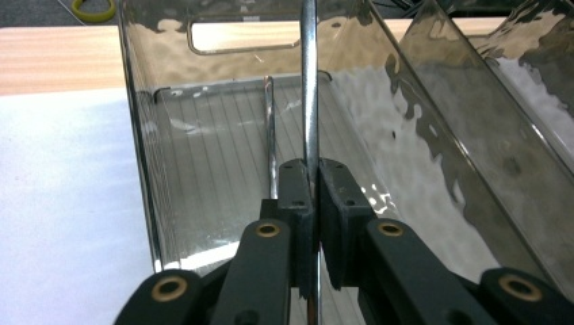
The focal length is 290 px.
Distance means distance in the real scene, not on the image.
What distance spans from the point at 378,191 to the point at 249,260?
173mm

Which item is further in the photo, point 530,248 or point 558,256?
point 558,256

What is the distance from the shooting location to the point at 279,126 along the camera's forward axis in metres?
0.229

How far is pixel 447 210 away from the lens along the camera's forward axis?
0.169m

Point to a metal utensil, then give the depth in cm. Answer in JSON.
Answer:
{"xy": [310, 87], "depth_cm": 9.6}

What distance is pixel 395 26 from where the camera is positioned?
1.099 feet

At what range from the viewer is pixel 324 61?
0.256m

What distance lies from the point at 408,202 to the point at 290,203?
0.475 ft

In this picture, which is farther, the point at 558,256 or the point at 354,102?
the point at 354,102

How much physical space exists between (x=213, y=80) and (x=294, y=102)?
0.223 ft

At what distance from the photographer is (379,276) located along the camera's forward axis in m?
0.062

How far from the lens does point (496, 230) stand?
0.143 meters

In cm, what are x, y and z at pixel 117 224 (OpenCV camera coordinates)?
(-9.9, 3.6, 17.0)

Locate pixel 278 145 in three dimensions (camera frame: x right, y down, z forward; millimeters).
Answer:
(-7, -13, 220)

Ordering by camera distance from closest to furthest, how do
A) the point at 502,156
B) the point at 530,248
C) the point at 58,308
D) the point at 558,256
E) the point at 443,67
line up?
the point at 530,248
the point at 58,308
the point at 558,256
the point at 502,156
the point at 443,67

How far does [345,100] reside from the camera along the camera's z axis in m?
0.247

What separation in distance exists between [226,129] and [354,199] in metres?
0.157

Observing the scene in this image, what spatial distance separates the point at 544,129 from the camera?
293 millimetres
